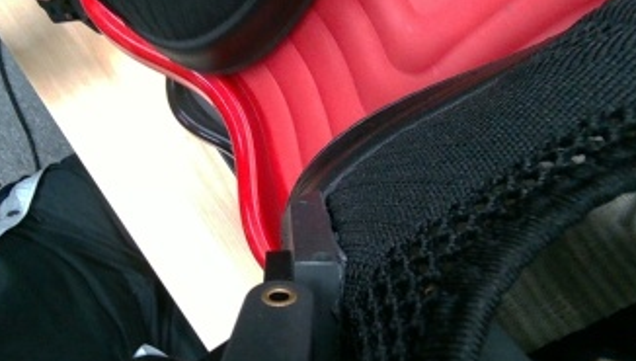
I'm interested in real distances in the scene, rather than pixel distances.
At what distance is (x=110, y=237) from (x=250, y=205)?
0.438 m

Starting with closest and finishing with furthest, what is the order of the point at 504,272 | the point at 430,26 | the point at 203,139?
the point at 504,272 → the point at 430,26 → the point at 203,139

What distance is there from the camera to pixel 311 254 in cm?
8.3

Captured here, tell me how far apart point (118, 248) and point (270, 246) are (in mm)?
442

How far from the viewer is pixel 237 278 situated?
519mm

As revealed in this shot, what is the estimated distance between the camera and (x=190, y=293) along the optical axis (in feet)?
1.676

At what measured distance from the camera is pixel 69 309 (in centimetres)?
48.8

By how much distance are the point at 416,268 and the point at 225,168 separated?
48.1cm

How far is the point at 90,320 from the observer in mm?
500

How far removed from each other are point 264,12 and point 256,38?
0.015 meters

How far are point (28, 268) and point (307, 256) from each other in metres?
0.532

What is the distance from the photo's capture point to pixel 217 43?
18.3cm

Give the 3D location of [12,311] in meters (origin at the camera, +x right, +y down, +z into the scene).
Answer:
(-0.335, 0.144, 0.440)

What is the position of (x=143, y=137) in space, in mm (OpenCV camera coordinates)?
(-220, -54, 525)

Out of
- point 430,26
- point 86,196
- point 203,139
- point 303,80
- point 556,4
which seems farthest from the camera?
point 86,196

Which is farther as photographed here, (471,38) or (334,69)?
(334,69)

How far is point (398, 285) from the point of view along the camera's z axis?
70 millimetres

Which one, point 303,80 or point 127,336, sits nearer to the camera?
point 303,80

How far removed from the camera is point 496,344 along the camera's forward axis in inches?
2.39

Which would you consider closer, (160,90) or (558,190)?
(558,190)

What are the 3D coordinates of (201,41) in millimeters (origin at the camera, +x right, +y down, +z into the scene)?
(-50, -59, 180)

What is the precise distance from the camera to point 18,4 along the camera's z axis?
20.70 inches

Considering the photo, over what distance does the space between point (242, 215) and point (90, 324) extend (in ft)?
1.294
